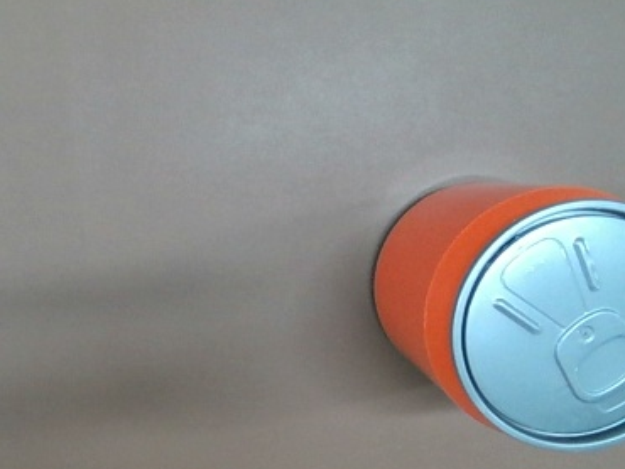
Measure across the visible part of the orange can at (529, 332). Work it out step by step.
Physical span ≈ 16.4 cm
Endpoints: (488, 424), (594, 189)
Span in the image = √((594 − 488)² + (424 − 189)²) = 258 px
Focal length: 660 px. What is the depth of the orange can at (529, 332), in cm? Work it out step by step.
Distance from the camera = focal length × physical span / span in the image = 660 × 16.4 / 258 = 42.0 cm
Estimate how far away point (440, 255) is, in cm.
45.8
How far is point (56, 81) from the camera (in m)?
0.586
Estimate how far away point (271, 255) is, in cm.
61.3
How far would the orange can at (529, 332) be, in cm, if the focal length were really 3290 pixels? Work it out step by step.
Distance from the camera = focal length × physical span / span in the image = 3290 × 16.4 / 258 = 209.1 cm
